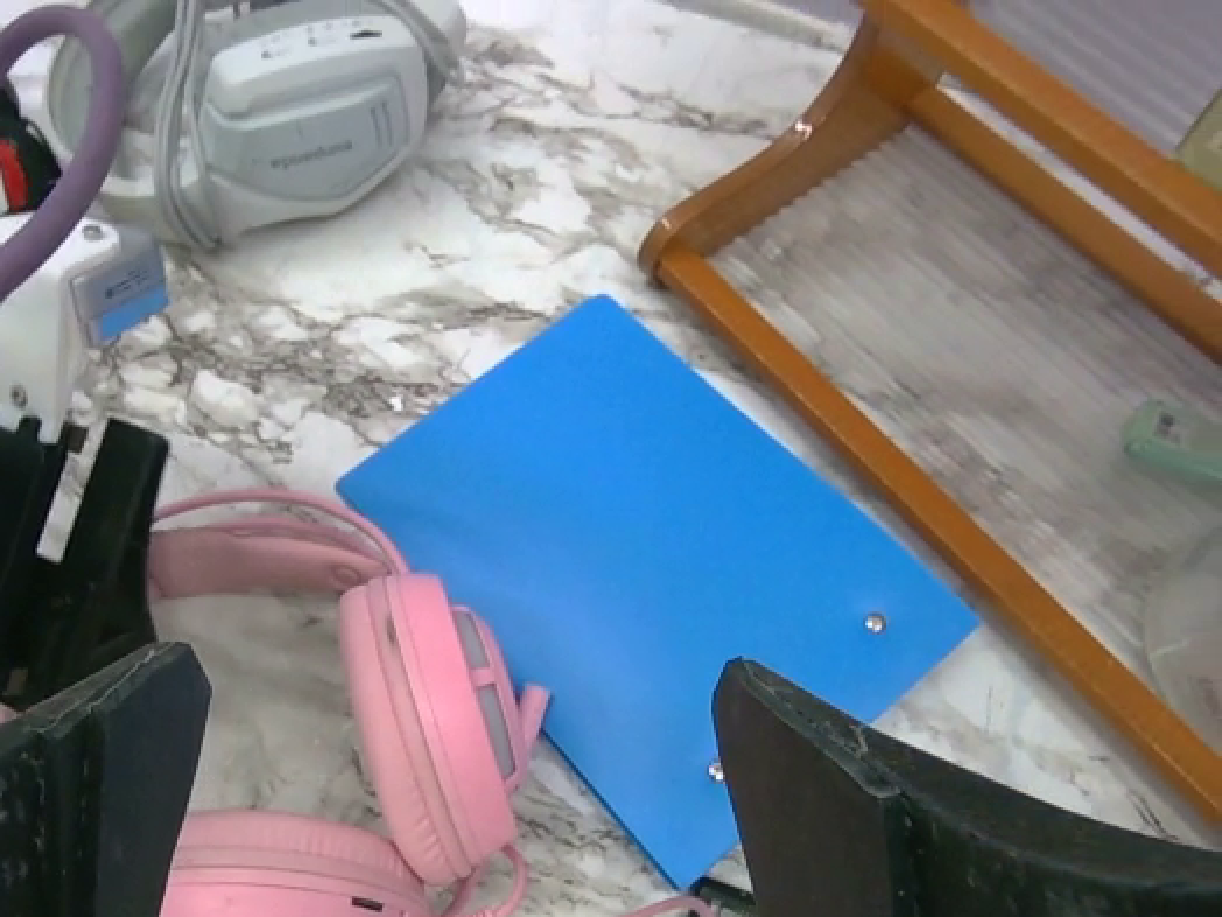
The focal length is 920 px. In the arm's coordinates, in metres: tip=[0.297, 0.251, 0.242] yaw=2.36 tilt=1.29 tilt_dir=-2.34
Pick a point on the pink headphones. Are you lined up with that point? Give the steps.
Pink headphones: at (285, 908)
Where the gripper would land if lowered straight down: (485, 825)
Offset right in the picture ≈ -0.057 m
Offset up in the picture ≈ -0.025 m
Picture right, in the arm's axes = (cos(yaw), sin(yaw)) = (cos(2.36), sin(2.36)) = (-0.710, 0.704)
Picture up, in the arm's axes = (-sin(yaw), cos(yaw)) = (-0.704, -0.710)
Move = offset right × picture right + offset up × picture up = -0.057 × (-0.710, 0.704) + (-0.025) × (-0.704, -0.710) = (0.058, -0.022) m
New position = tip + move = (0.297, 0.251) + (0.058, -0.022) = (0.355, 0.229) m
Distance to move = √(0.058² + (-0.022)²) = 0.062 m
Lined up (within 0.02 m)? 0.062 ≥ 0.02, so no
